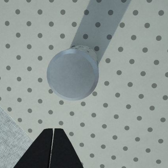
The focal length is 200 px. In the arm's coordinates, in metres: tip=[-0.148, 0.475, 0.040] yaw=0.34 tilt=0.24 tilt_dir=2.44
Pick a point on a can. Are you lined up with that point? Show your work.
Can: at (73, 73)
Going straight down, the gripper lands at: (72, 89)
Error right in the picture ≈ 0.002 m
Error up in the picture ≈ 0.016 m
Picture right, in the arm's axes = (cos(yaw), sin(yaw)) = (cos(0.34), sin(0.34)) = (0.943, 0.333)
Picture up, in the arm's axes = (-sin(yaw), cos(yaw)) = (-0.333, 0.943)
Move = error right × picture right + error up × picture up = 0.002 × (0.943, 0.333) + 0.016 × (-0.333, 0.943) = (-0.003, 0.016) m
Goal = tip + move = (-0.148, 0.475) + (-0.003, 0.016) = (-0.151, 0.491) m
Length of the move = √((-0.003)² + 0.016²) = 0.016 m
Lined up (within 0.02 m)? 0.016 < 0.02, so yes
